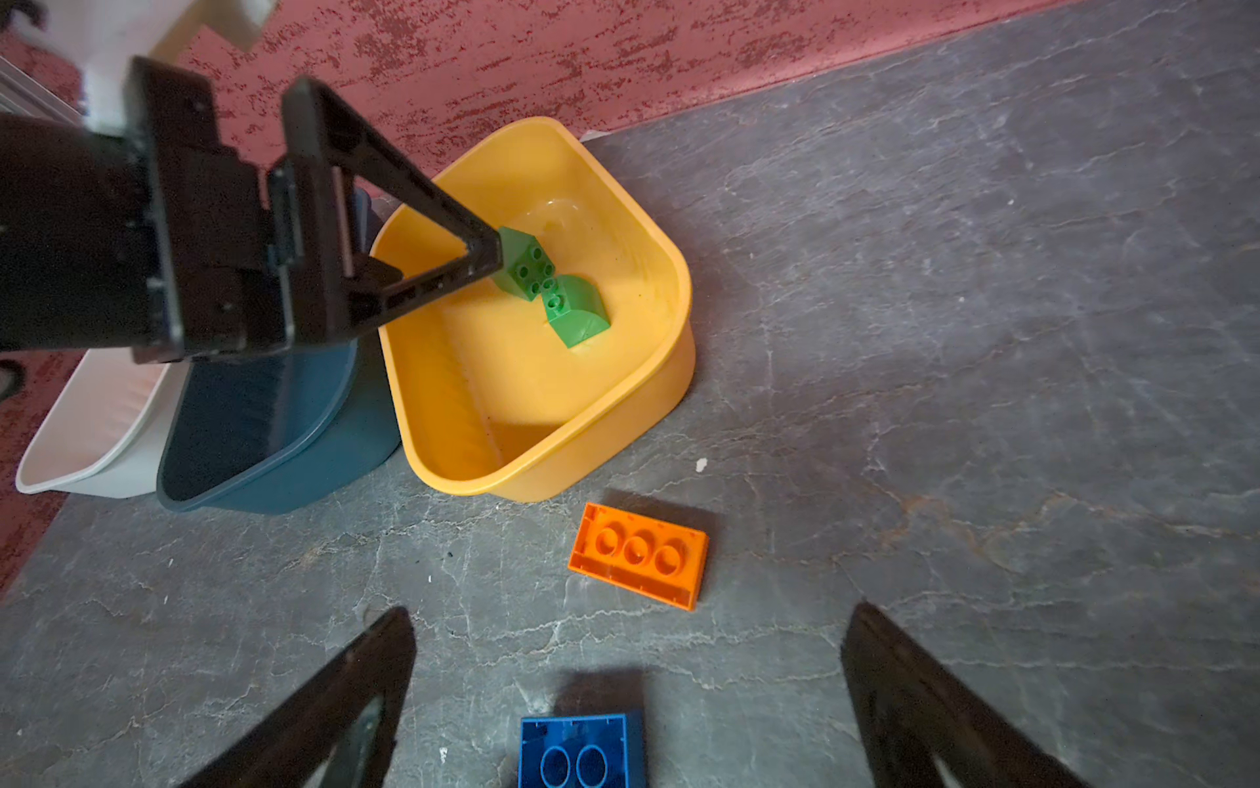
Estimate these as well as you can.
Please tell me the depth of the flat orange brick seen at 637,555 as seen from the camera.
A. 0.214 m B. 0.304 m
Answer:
A.
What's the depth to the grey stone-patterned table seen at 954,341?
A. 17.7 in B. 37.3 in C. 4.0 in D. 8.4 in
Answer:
D.
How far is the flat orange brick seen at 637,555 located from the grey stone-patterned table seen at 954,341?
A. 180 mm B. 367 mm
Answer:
A.
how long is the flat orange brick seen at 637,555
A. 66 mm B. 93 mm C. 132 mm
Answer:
A.
